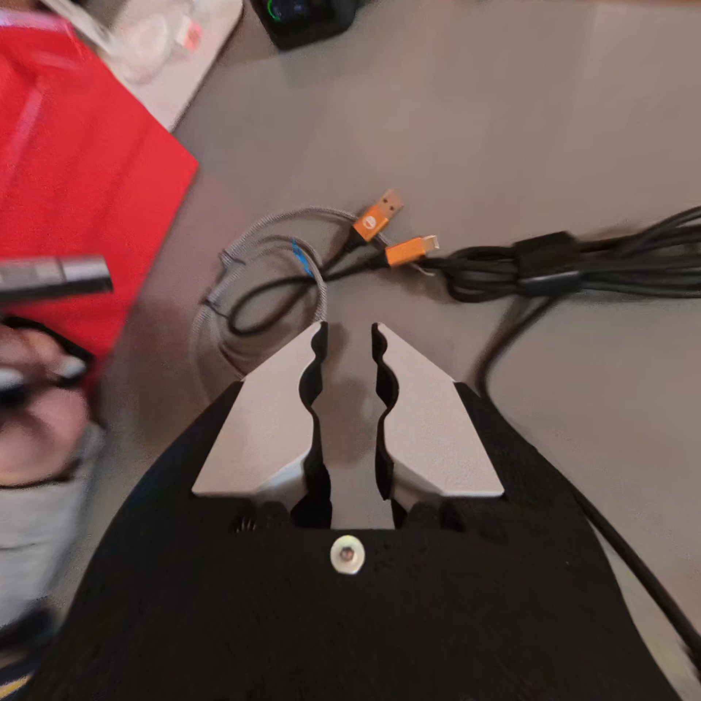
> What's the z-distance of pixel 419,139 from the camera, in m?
~0.188 m.
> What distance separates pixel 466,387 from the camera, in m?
~0.093 m.
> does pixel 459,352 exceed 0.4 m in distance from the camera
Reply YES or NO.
NO.
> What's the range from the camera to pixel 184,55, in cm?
~29.8 cm.
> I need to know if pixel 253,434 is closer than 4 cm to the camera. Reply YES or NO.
NO.
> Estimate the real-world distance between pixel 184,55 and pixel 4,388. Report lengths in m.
~0.353 m.
